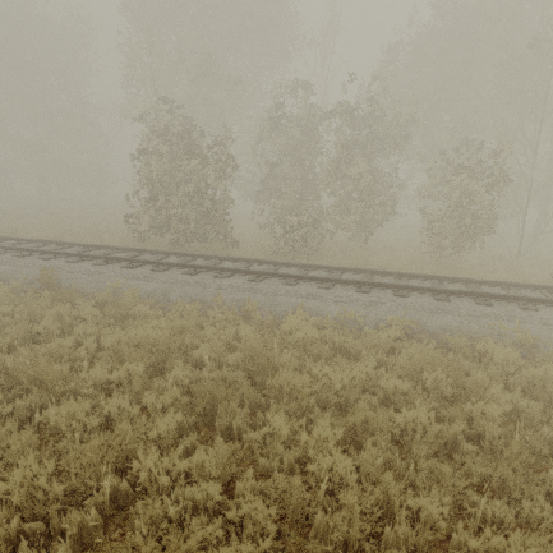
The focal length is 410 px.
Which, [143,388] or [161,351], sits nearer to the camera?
[143,388]

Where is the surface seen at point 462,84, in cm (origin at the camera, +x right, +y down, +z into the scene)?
(1000, -1011, 2224)

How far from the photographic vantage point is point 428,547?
374cm

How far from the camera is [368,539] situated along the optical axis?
3.91 metres

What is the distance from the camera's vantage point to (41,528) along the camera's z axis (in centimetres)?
385

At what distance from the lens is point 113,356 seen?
7057 mm

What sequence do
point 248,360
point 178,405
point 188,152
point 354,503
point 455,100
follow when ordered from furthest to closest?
point 455,100 → point 188,152 → point 248,360 → point 178,405 → point 354,503

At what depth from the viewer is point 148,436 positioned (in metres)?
5.34

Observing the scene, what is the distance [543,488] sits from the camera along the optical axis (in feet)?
14.1

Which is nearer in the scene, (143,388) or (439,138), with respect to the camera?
(143,388)

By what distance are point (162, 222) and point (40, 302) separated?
7.54 meters

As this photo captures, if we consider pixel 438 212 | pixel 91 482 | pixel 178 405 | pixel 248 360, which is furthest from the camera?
pixel 438 212

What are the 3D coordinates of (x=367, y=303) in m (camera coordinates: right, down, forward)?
(2.27, 0.70, 9.99)

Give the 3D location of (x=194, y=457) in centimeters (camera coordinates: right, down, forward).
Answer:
(-91, 204, 447)

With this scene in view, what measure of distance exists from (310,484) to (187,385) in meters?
2.84

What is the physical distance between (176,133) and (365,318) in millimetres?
12108

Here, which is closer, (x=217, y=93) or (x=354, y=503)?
(x=354, y=503)

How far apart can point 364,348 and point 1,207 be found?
31304 millimetres

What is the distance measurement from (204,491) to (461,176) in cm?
1386

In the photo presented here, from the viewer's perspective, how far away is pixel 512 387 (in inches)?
260

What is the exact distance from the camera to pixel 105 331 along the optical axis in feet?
27.3

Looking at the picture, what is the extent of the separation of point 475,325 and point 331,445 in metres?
5.72
